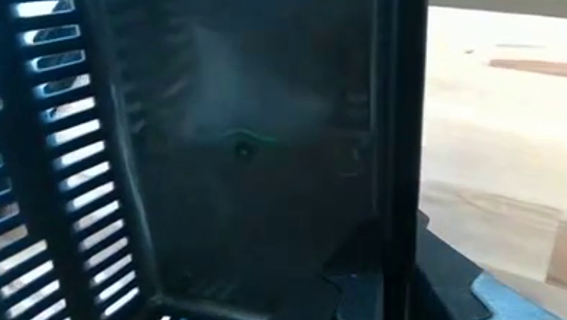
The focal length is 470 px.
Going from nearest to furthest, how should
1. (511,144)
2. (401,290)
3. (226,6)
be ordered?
(401,290) < (226,6) < (511,144)

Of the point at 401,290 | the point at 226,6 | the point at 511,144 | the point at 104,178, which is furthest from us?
the point at 511,144

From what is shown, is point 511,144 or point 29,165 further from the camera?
point 511,144

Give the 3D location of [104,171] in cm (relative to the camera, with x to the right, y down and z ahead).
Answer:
(-6.4, 0.4, 17.9)

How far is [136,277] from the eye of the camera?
0.639 ft

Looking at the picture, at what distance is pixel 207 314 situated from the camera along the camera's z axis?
0.190 metres

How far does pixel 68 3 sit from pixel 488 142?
0.245 m

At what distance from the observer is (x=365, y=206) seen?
155mm

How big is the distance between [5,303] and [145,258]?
0.050 metres

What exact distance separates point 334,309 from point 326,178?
9.5cm

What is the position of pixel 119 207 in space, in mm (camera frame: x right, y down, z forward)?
(-61, 18, 186)

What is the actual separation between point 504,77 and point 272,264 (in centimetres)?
22.3

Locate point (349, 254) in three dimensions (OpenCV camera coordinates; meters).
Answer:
(0.012, 0.016, 0.081)

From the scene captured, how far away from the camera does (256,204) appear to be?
16.9 centimetres

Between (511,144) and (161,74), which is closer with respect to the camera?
(161,74)

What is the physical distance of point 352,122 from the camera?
14.6 centimetres

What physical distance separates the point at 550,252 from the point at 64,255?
0.241 meters

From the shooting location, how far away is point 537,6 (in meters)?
0.161

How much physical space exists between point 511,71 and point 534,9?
15.5 centimetres

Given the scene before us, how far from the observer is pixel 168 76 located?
0.535 feet

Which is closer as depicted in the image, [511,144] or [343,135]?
[343,135]

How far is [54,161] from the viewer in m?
0.165

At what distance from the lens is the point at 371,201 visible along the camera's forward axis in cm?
15.3
